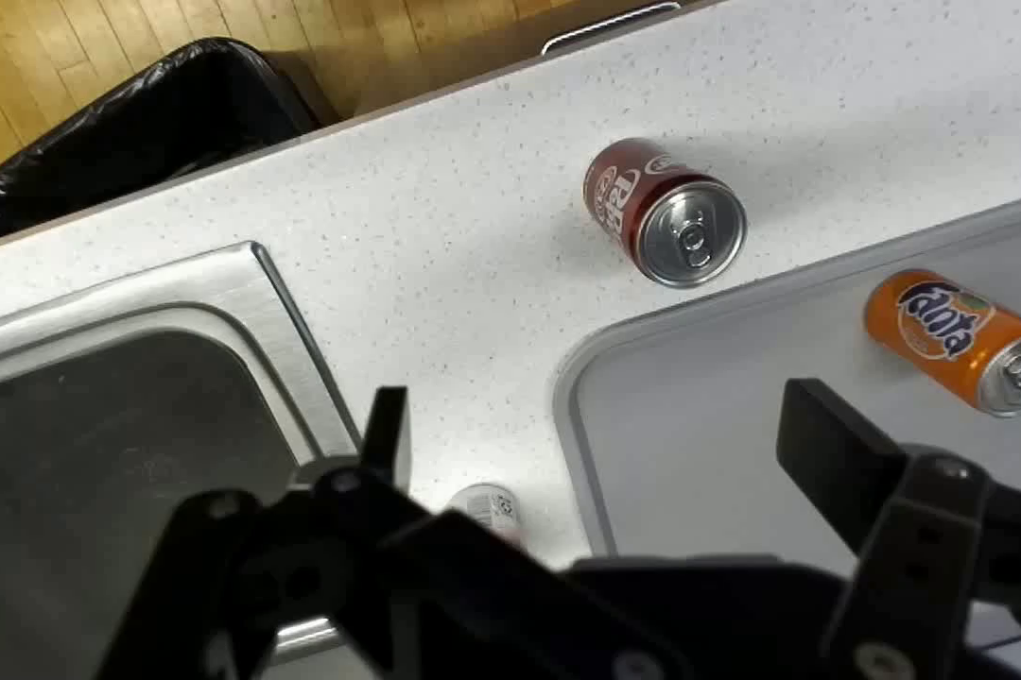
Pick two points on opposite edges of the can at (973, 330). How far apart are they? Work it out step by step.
Actual size: about 6.2 cm
Opposite edges: (946, 387), (988, 300)
Size in pixels = sqrt((988 - 946)^2 + (387 - 300)^2) = 97 px
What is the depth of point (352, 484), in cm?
11.5
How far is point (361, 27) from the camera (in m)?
1.241
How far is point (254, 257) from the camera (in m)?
0.428
